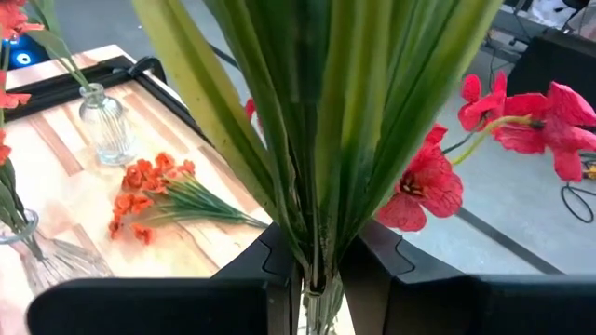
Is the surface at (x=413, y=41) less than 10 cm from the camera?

yep

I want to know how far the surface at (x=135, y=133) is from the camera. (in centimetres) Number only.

55.3

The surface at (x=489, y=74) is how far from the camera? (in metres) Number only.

2.522

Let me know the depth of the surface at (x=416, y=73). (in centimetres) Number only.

6.5

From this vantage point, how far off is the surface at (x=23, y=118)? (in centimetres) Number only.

55.3

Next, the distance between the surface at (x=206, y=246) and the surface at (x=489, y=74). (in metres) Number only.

2.872

